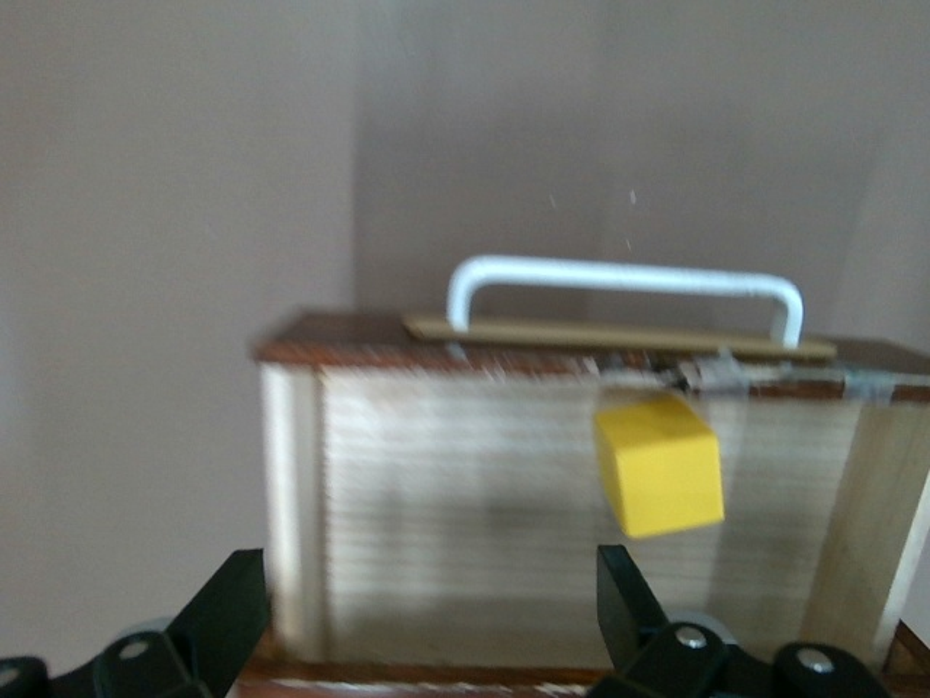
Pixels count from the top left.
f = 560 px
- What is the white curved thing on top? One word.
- Handle
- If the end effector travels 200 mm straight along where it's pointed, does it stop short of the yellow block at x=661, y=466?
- No
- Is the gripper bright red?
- No, it's black.
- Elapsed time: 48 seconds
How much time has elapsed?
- 48 seconds
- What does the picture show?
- A black gripper faces a wooden box-like piece with a white handle on top and a yellow block in front of its pale panel.
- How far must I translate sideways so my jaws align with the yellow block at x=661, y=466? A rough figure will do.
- 101 mm right
